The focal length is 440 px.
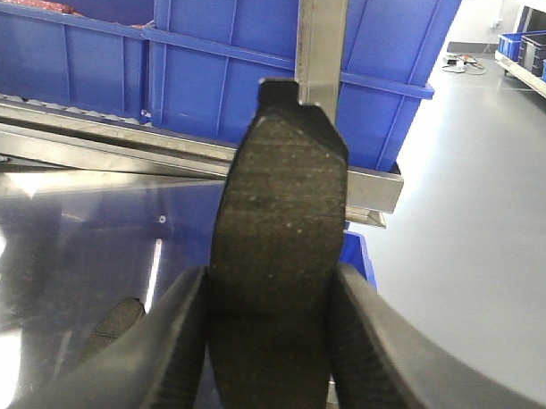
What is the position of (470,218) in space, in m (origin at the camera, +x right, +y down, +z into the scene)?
(0.927, 0.064, 2.117)

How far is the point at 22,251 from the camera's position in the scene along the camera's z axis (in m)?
0.54

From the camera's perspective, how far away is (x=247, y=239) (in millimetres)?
114

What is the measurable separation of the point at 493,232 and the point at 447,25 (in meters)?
1.59

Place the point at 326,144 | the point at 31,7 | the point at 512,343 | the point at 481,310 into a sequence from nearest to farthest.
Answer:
the point at 326,144
the point at 31,7
the point at 512,343
the point at 481,310

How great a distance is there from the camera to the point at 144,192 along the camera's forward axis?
0.67 m

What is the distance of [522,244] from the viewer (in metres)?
1.94

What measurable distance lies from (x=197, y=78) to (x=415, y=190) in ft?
6.00

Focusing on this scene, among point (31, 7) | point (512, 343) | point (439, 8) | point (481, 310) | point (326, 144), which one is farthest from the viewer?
point (481, 310)

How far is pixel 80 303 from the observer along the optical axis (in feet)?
1.56

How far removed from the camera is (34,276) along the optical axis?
1.668 feet

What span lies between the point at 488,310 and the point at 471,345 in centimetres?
20.0

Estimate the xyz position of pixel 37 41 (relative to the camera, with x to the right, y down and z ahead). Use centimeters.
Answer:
(-40.4, -28.1, 75.7)

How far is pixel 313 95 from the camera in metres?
0.64

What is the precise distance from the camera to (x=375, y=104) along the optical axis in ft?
2.39

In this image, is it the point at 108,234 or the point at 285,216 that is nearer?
the point at 285,216

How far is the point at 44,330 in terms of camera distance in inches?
17.43

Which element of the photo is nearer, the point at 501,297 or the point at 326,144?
the point at 326,144

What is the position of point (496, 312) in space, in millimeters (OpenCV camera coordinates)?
(779, 375, 1589)

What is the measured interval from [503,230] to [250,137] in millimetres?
2187

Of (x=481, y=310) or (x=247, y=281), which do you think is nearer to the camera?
(x=247, y=281)

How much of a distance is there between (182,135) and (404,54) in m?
0.38

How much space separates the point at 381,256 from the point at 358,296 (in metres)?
1.81
